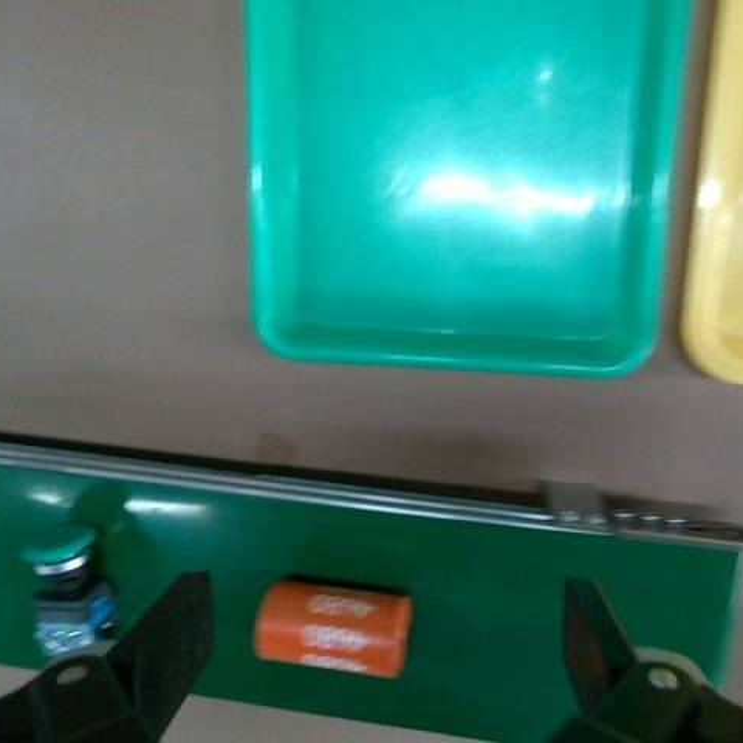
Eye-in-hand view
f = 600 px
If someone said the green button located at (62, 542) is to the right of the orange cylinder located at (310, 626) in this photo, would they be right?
No
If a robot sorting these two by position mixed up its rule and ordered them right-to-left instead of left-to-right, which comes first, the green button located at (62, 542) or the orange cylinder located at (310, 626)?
The orange cylinder
